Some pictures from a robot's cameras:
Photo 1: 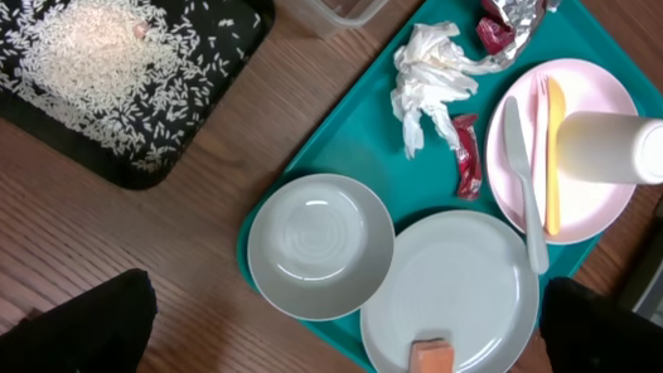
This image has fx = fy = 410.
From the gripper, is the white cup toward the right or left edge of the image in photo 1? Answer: right
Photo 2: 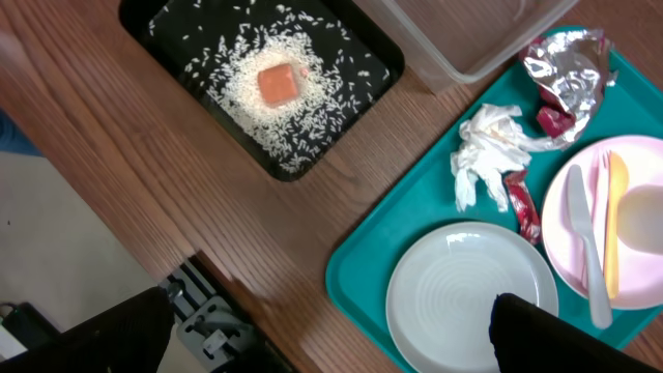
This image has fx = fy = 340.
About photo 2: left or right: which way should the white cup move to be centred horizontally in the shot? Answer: left
